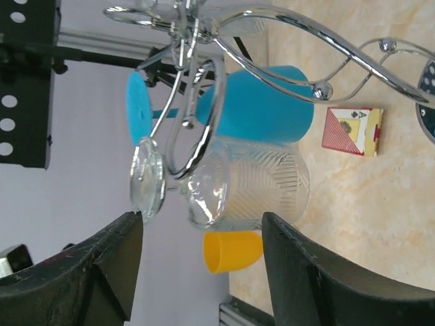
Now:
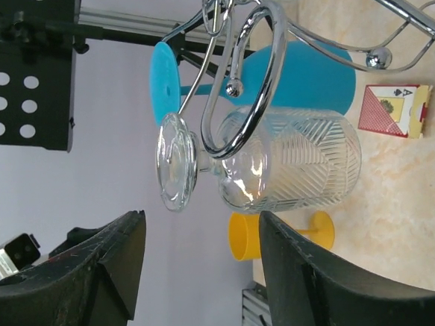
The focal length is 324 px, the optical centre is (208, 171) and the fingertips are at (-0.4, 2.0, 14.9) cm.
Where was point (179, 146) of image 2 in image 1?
[151, 166]
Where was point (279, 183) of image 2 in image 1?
[236, 205]
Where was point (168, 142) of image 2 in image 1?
[141, 161]
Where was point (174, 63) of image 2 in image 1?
[146, 91]
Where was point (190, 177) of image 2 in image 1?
[158, 194]
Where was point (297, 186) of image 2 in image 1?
[252, 207]
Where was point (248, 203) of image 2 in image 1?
[208, 221]
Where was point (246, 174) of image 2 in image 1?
[208, 195]
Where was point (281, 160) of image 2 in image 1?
[239, 184]
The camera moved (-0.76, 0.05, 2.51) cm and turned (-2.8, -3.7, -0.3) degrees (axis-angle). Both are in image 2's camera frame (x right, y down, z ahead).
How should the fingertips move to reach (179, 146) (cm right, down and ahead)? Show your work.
In image 1: (151, 166)
Lens distortion: small
Without the rotation = (151, 166) rotated by (2.8, 3.7, 0.3) degrees = (172, 150)
Shift in x = 172 - 179 = -7 px, too small to triangulate
Estimated depth ≈ 17.1 cm
Right of the camera = (x - centre x) · depth / focal length = (179 - 208) · 17.1 / 324 = -1.5 cm
Down from the camera = (y - centre y) · depth / focal length = (146 - 171) · 17.1 / 324 = -1.3 cm
Offset = (right, down, depth) - fingertips = (-1.5, -1.3, 17.1) - (-0.4, 2.0, 14.9) = (-1.1, -3.3, 2.2) cm
Is that point where the fingertips would close? no
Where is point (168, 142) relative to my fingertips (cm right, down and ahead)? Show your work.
In image 1: (141, 161)
Lens distortion: small
Without the rotation = (141, 161) rotated by (2.8, 3.7, 0.3) degrees = (163, 145)
Shift in x = 163 - 168 = -5 px, too small to triangulate
Estimated depth ≈ 18.4 cm
Right of the camera = (x - centre x) · depth / focal length = (168 - 208) · 18.4 / 324 = -2.3 cm
Down from the camera = (y - centre y) · depth / focal length = (142 - 171) · 18.4 / 324 = -1.6 cm
Offset = (right, down, depth) - fingertips = (-2.3, -1.6, 18.4) - (-0.4, 2.0, 14.9) = (-1.9, -3.6, 3.5) cm
Is that point where the fingertips would close? no
